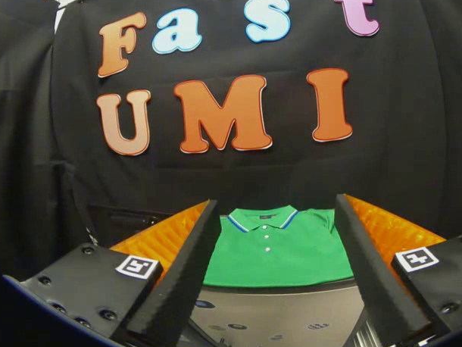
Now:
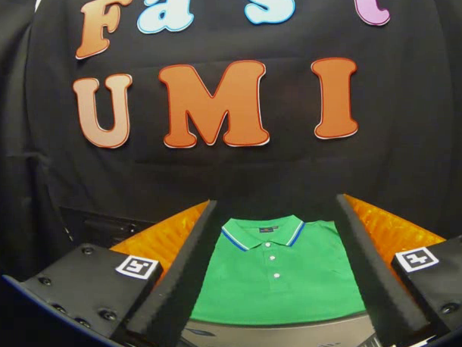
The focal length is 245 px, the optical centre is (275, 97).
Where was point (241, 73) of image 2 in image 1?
[245, 86]
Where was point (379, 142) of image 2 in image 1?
[373, 142]
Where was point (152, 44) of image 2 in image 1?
[166, 63]
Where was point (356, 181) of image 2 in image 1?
[354, 179]
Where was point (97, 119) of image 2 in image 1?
[119, 130]
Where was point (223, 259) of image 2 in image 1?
[227, 238]
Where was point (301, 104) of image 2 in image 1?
[299, 111]
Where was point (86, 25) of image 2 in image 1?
[105, 46]
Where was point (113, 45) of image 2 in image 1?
[131, 65]
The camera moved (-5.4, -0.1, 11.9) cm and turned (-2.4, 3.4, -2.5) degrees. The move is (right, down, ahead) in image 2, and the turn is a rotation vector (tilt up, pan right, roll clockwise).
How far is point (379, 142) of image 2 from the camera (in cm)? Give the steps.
Same point in image 1: (373, 142)
Lens distortion: too large to triangulate
Depth ≈ 85.6 cm
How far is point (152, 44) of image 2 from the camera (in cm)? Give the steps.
Same point in image 1: (166, 63)
Lens distortion: too large to triangulate
Depth ≈ 82.9 cm
